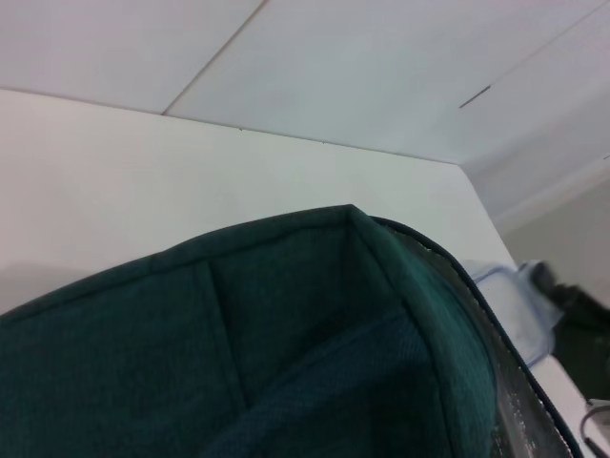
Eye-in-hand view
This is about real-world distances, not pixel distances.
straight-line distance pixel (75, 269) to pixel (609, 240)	144 cm
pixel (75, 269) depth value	36 cm
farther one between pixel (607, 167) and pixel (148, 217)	pixel (607, 167)
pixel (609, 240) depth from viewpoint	147 cm
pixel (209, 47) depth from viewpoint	42 cm
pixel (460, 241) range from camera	80 cm
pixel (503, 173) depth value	106 cm
